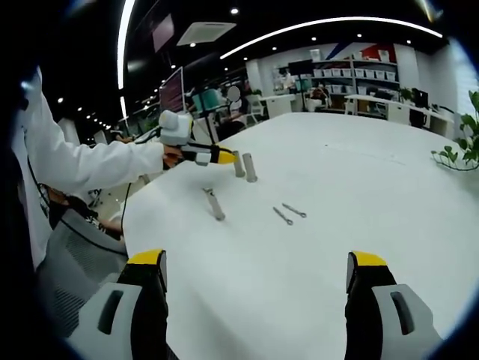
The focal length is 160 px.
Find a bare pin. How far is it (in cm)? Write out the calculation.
Pixel: (249, 166)
Endpoints: (247, 153), (252, 182)
Apparent span = √((252 − 247)² + (182 − 153)²) = 29 px
Physical span ≈ 6.7 cm
Depth = focal length × physical span / apparent span = 160 × 6.7 / 29 = 37.0 cm
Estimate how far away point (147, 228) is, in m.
0.297
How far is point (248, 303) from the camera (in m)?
0.145
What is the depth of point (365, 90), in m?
3.124
